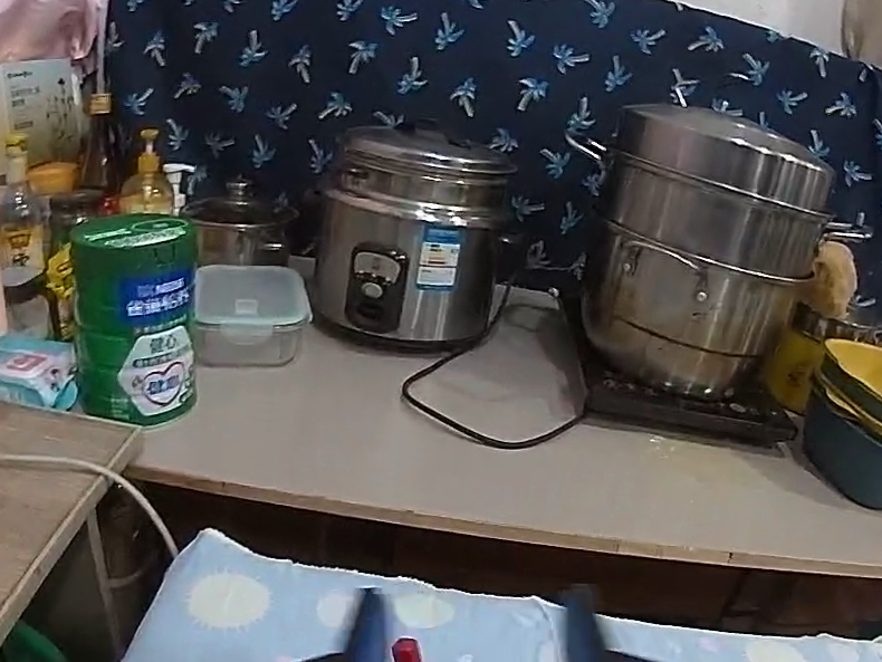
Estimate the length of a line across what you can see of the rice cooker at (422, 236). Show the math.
True size ≈ 24.4 cm
Opposite edges: (320, 227), (513, 245)
Apparent size = √((513 − 320)² + (245 − 227)²) = 194 px
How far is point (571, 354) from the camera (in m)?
0.965
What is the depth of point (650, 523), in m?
0.636
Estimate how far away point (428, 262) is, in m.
0.793
